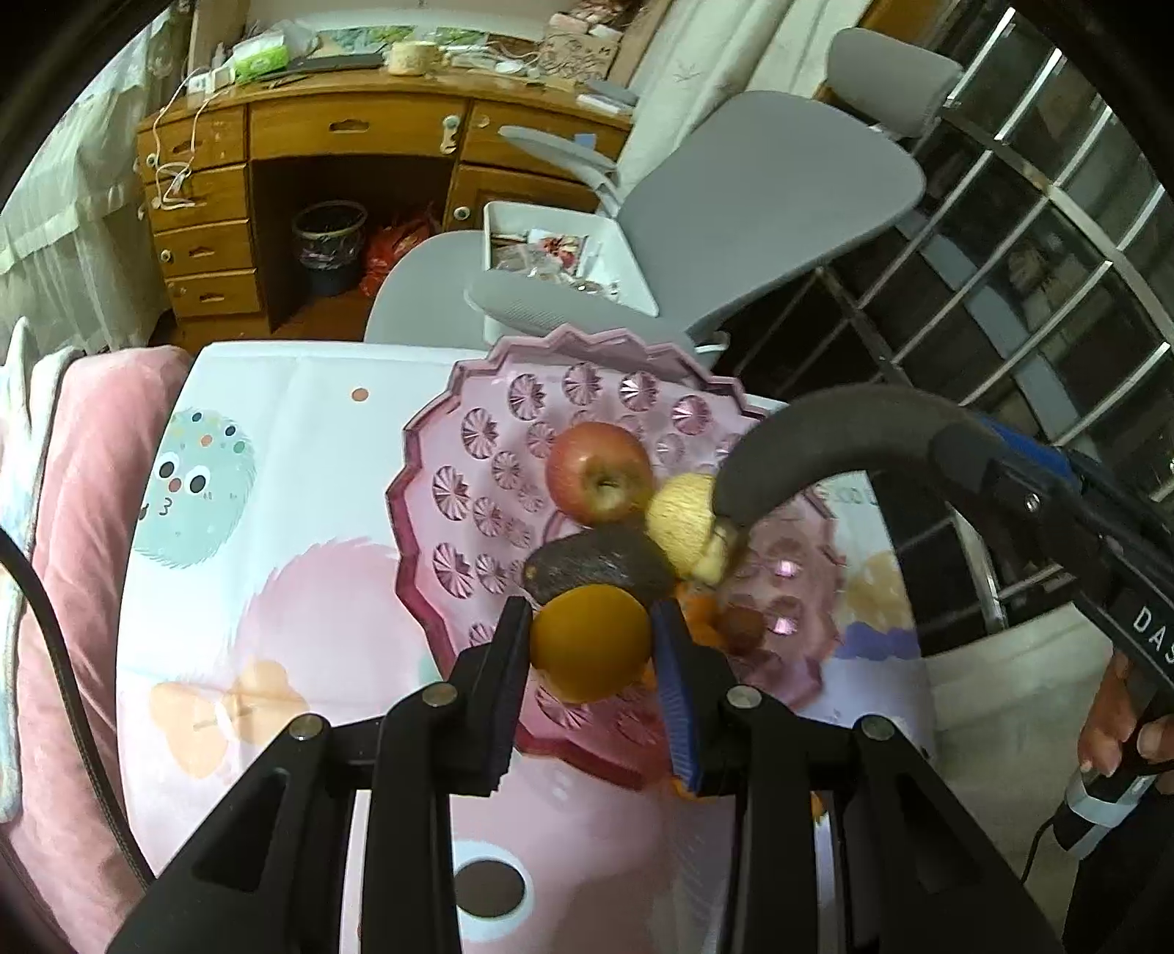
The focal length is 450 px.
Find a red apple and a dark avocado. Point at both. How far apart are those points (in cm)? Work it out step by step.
Red apple: at (599, 474), depth ~ 25.5 cm
Dark avocado: at (595, 569), depth ~ 23.1 cm
Difference across the image ~ 5.0 cm
Depth difference = 25.5 - 23.1 = 2.4 cm
Distance = sqrt(difference across the image**2 + depth difference**2) = sqrt(5.0**2 + 2.4**2) = 5.5 cm
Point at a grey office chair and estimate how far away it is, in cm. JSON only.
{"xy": [734, 199], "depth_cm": 49.4}
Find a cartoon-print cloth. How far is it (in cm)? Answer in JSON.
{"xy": [243, 558], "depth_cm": 21.3}
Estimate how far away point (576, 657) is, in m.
0.11
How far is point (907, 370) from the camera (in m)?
0.50
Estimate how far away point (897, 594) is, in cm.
38.1
